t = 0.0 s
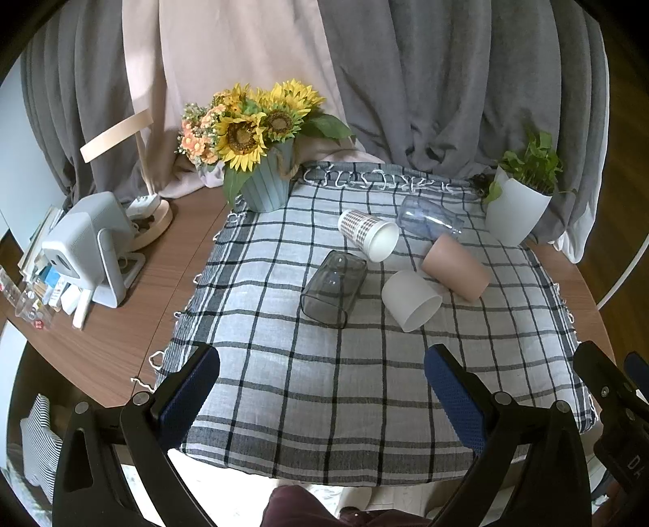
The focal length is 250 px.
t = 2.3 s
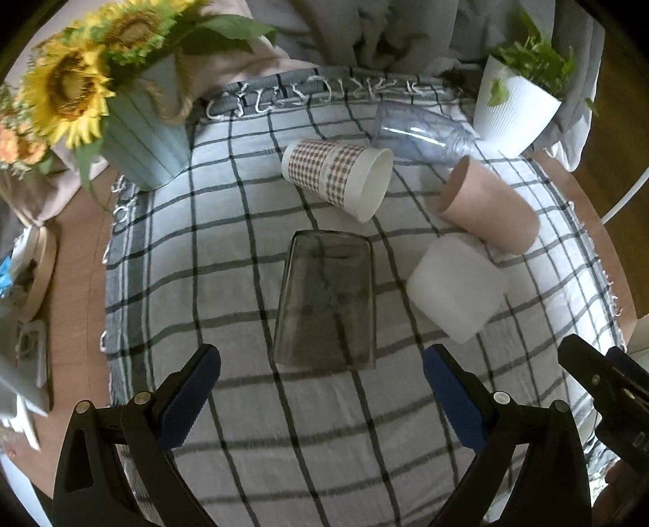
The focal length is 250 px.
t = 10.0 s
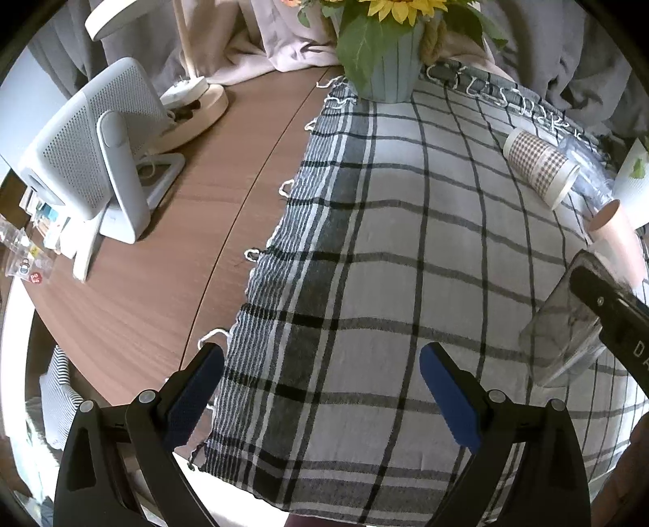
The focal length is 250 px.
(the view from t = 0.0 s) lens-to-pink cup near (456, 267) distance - 334 mm.
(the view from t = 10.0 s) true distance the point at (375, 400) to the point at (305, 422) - 51 mm.
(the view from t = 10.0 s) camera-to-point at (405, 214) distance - 205 mm.
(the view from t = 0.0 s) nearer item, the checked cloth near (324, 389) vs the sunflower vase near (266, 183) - The checked cloth.
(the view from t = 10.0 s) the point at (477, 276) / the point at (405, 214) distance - 82 mm.
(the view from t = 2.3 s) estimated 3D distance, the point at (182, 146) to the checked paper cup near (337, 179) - 220 mm.
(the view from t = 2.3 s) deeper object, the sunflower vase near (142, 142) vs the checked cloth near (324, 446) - The sunflower vase.
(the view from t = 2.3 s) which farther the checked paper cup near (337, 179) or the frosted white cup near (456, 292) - The checked paper cup.
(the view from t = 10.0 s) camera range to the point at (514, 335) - 157 mm.
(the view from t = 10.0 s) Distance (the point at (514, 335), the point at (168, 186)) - 402 mm.
